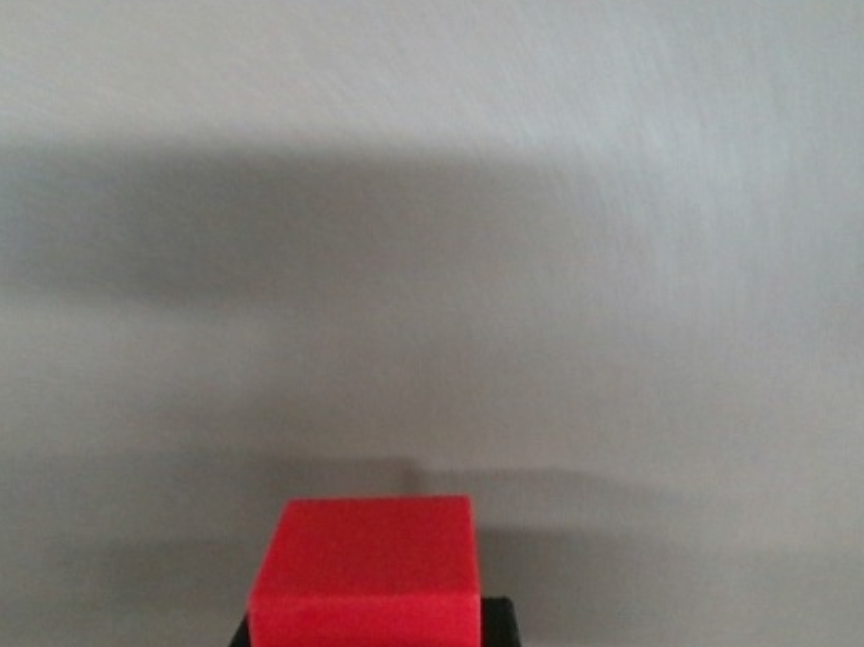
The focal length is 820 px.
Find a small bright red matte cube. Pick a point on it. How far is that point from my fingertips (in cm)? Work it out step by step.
Where the fingertips would meet: pixel (381, 641), depth ≈ 16.4 cm
Small bright red matte cube: pixel (367, 595), depth ≈ 12.1 cm
Ahead = object depth - fingertip depth = 12.1 - 16.4 = -4.3 cm
Right of the fingertips ≈ 0.1 cm
Down from the fingertips ≈ -2.3 cm
Straight-line distance = √(ahead² + right² + down²) = √((-4.3)² + 0.1² + (-2.3)²) = 4.9 cm
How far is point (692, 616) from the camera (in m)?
0.185
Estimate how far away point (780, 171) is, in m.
0.165
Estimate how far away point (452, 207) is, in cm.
16.8
